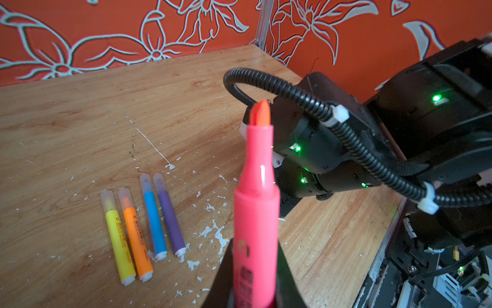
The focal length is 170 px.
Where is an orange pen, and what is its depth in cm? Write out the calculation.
Position in the image: (139, 248)
Opposite edges: (121, 188), (148, 280)
Size in pixels = √((148 − 121)² + (280 − 188)²) = 96 px
Real size ≈ 13.5 cm
Distance = focal length × real size ÷ size in pixels = 170 × 13.5 ÷ 96 = 23.9 cm
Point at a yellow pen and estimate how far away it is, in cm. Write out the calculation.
Position in the image: (116, 234)
Opposite edges: (106, 190), (130, 283)
Size in pixels = √((130 − 106)² + (283 − 190)²) = 96 px
Real size ≈ 13.4 cm
Distance = focal length × real size ÷ size in pixels = 170 × 13.4 ÷ 96 = 23.7 cm
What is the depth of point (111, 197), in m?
0.27
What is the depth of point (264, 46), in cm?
81.8
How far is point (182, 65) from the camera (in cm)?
54.9
